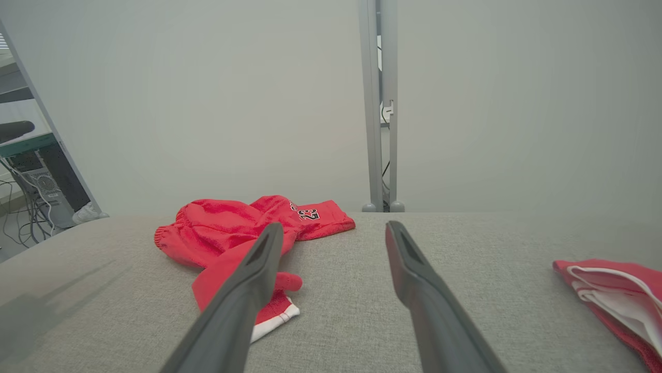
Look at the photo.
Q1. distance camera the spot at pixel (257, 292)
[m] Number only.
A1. 0.077

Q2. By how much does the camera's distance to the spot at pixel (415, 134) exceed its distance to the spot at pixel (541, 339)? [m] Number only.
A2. 0.427

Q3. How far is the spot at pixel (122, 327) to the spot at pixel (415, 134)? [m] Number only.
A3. 0.607

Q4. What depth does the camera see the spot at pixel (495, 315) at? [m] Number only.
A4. 0.208

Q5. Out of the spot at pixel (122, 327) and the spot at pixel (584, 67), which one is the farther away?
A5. spot at pixel (584, 67)

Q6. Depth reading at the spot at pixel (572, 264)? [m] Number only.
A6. 0.228

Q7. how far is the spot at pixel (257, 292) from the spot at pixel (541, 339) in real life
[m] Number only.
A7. 0.225

